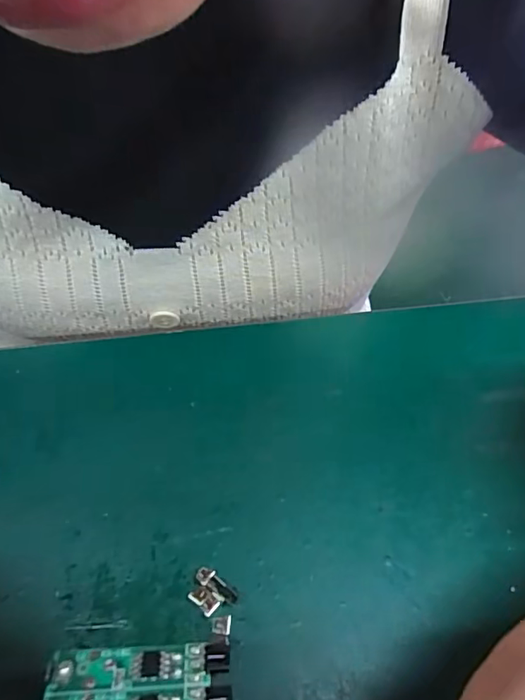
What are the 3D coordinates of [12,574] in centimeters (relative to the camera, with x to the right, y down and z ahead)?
(-8.1, 7.3, 16.0)

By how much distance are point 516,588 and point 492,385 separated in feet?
0.258

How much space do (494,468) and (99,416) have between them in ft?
0.500

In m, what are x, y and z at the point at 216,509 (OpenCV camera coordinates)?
(-0.016, 0.056, 0.173)

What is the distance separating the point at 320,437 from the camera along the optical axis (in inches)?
7.40

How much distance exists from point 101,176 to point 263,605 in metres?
0.177

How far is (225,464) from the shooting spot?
0.183 meters

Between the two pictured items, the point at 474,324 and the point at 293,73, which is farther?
the point at 474,324

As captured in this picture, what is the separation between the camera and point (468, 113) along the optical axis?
8.38 inches

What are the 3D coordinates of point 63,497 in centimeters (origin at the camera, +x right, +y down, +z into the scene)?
(-7.1, 5.2, 17.6)

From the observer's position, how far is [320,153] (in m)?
0.207

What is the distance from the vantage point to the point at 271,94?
0.637 ft

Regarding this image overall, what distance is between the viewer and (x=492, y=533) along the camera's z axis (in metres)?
0.167

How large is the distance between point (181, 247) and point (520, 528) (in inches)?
6.97

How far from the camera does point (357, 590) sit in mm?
156

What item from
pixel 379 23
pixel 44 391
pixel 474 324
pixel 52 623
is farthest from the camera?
pixel 474 324

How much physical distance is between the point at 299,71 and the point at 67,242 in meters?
0.124

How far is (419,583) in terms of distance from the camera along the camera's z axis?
0.515 feet

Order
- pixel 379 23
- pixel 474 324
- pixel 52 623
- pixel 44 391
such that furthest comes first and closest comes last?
1. pixel 474 324
2. pixel 44 391
3. pixel 379 23
4. pixel 52 623

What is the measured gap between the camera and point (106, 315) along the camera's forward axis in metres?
0.249

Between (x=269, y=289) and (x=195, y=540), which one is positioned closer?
(x=195, y=540)

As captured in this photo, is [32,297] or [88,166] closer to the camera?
[88,166]

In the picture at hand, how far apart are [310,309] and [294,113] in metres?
0.097
